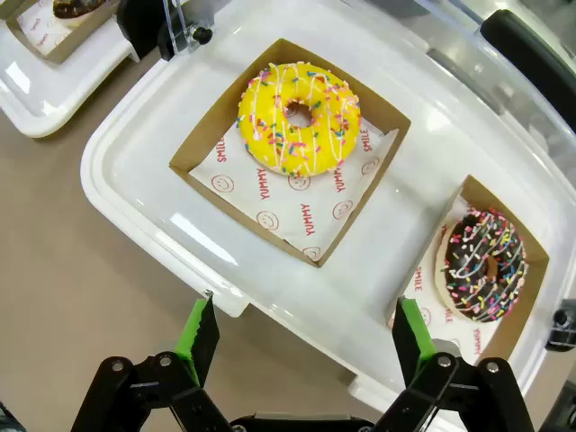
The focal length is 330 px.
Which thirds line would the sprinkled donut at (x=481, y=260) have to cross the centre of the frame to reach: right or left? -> Left
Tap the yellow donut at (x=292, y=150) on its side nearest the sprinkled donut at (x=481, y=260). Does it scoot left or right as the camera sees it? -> Left
